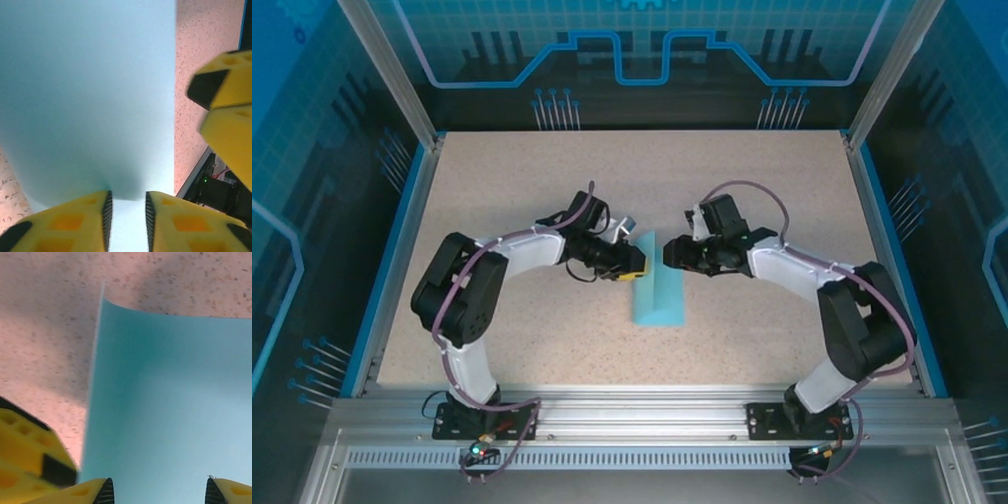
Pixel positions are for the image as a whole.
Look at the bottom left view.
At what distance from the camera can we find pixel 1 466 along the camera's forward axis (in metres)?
0.120

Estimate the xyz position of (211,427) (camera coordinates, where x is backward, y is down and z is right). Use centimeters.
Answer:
(-15.4, 3.0, 5.2)

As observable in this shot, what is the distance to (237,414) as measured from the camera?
144 millimetres

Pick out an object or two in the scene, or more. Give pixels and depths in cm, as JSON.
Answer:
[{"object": "flat paper", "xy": [201, 424], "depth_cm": 15.8}]

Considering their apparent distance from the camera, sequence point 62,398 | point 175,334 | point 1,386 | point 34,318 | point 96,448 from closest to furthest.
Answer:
point 175,334 < point 96,448 < point 62,398 < point 34,318 < point 1,386

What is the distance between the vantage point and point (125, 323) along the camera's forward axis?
20.1cm

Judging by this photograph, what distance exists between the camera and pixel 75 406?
23.9cm

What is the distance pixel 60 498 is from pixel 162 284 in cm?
14.9

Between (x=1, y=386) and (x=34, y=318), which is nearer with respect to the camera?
(x=34, y=318)

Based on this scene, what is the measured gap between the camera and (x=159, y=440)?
0.586 ft

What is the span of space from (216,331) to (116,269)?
3.90 inches

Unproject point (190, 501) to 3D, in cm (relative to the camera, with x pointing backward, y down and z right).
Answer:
(-16.2, 8.0, 4.1)

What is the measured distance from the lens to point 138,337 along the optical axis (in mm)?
192

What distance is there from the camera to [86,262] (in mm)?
231

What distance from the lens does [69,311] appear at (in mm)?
245

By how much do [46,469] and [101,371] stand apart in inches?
3.76

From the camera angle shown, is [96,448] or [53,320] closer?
[96,448]

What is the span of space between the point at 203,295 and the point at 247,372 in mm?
55
